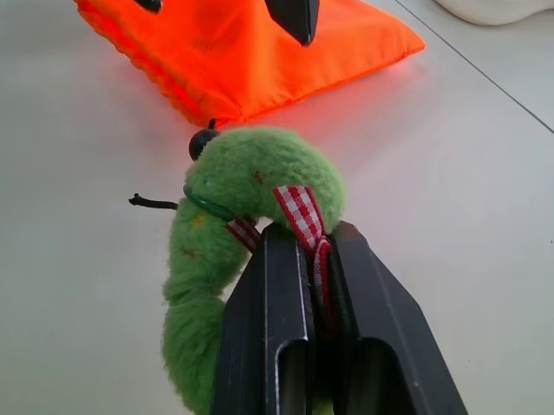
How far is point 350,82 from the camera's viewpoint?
26.0 cm

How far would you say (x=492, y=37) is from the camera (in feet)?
1.103

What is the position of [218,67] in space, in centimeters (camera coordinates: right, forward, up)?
(-3.0, 19.1, 7.3)

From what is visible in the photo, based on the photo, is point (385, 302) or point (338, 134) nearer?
point (385, 302)

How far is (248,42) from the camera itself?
19.9 centimetres

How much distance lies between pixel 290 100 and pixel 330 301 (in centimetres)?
15.0

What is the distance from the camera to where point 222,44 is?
7.86 inches

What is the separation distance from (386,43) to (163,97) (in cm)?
15.5

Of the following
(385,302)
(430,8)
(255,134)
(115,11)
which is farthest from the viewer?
(430,8)

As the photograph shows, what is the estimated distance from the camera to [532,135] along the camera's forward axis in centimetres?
25.4

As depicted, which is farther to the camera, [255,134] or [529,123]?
[529,123]

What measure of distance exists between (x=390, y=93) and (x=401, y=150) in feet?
0.186

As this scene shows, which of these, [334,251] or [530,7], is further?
[530,7]

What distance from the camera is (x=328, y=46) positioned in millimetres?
229

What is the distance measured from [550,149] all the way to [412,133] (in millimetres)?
97

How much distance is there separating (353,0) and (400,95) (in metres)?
0.078

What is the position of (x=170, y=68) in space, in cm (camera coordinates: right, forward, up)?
(-5.5, 18.8, 7.2)

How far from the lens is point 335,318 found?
0.067 m

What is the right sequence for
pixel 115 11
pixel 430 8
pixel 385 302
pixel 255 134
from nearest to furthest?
pixel 385 302 < pixel 255 134 < pixel 115 11 < pixel 430 8

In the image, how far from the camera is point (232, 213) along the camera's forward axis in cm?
8.8

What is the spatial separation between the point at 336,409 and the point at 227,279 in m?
0.035

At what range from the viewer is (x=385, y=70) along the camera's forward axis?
276mm

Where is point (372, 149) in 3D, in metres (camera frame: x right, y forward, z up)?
(0.058, 0.224, 0.035)
